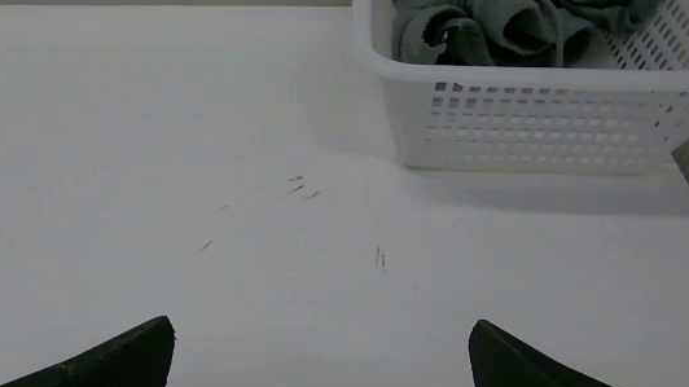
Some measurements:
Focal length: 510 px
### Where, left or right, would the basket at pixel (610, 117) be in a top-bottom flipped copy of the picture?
Right.

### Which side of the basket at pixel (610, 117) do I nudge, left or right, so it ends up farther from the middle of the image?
Left.

